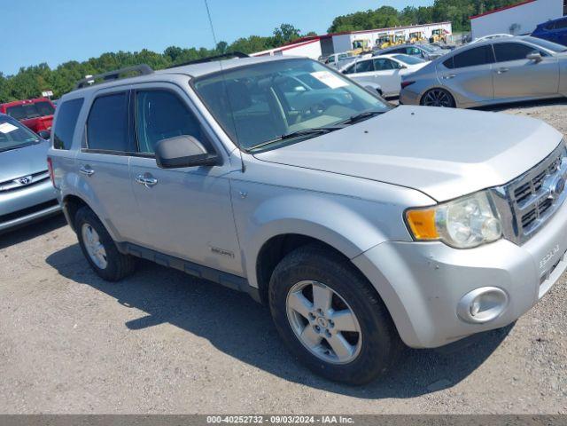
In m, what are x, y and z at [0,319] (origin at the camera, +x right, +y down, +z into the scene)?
(-2.64, 0.99, 4.85)

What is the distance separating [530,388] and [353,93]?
2.45 meters

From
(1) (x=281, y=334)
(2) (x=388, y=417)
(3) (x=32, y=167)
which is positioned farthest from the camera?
(3) (x=32, y=167)

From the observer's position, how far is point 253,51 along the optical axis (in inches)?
396

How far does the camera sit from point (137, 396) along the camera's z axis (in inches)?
131

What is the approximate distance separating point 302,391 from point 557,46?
977cm

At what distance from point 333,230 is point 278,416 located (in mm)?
1116

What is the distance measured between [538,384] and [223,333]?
2114 mm

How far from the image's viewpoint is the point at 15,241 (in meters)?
7.37

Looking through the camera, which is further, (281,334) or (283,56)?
(283,56)

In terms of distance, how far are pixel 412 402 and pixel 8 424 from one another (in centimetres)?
249

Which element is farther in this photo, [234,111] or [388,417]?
[234,111]

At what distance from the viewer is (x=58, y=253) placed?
646 cm

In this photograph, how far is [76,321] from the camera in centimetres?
449

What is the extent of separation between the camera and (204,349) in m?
3.72

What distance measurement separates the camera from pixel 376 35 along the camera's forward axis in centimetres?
6950

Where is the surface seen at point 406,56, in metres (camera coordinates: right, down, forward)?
(3.99, -5.09, 16.94)

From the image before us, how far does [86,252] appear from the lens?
5324 mm

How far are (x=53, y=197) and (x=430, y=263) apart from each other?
6233mm

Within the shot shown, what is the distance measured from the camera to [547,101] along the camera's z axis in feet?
34.5

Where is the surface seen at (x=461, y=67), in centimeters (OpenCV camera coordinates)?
(368, -300, 1078)

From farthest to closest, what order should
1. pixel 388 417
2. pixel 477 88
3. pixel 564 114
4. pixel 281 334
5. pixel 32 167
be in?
pixel 477 88 → pixel 564 114 → pixel 32 167 → pixel 281 334 → pixel 388 417

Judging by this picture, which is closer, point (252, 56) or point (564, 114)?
point (252, 56)
